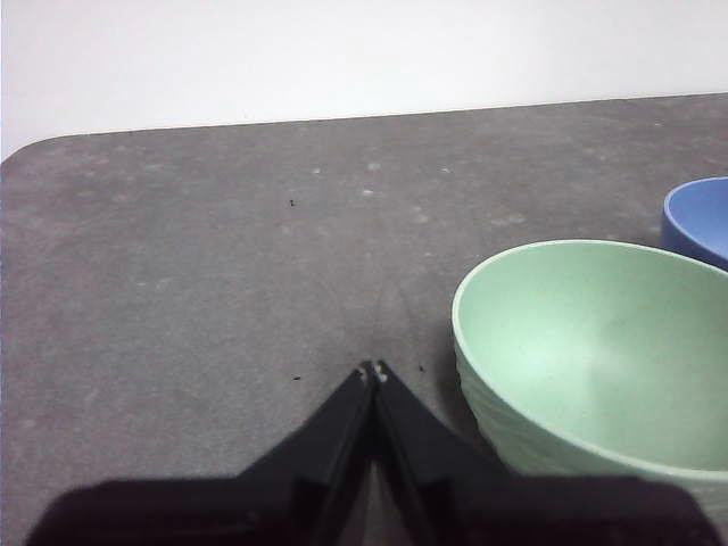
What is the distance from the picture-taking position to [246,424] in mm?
282

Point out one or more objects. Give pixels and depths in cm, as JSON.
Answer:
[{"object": "green bowl", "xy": [597, 354], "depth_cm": 29.3}]

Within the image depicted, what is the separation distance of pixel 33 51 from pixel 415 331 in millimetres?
652

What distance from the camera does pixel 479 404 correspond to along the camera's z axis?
0.212m

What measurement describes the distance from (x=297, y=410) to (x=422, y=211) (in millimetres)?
268

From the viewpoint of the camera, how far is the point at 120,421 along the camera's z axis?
28.6 cm

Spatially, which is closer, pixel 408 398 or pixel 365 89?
pixel 408 398

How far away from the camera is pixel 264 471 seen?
0.261 ft

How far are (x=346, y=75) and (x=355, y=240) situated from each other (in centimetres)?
38.7

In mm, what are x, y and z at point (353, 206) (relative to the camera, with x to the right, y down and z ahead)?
(-19, -67, 515)

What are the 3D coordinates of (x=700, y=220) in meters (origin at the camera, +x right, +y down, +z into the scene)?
(0.227, -0.037, 0.360)

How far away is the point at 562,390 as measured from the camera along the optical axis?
0.283 metres

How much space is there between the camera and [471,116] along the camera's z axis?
0.762m

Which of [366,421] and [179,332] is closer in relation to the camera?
[366,421]

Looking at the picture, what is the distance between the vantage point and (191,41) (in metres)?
0.690

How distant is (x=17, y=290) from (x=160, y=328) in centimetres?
13.7

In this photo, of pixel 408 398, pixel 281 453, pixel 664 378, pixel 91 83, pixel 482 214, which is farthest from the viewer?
pixel 91 83

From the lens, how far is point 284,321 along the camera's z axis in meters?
0.357
